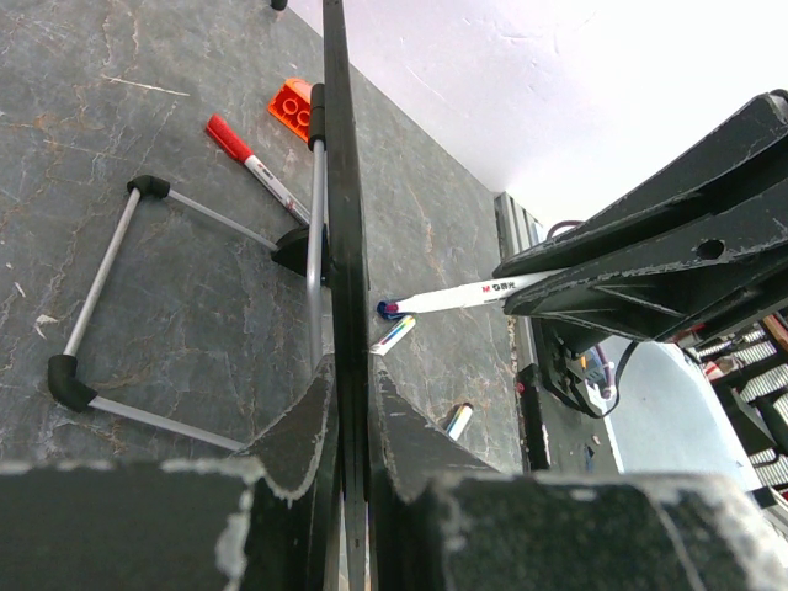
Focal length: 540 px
> Seen from the wrist camera, if the gripper carried a box over to the marker @ x=229, y=142, which way would the gripper move, right or left?
a: left
b: right
a
> Would the right arm have the shorter reach to the marker @ x=229, y=142, if arms stood at the photo's left and right edges?
a: yes
b: no
b
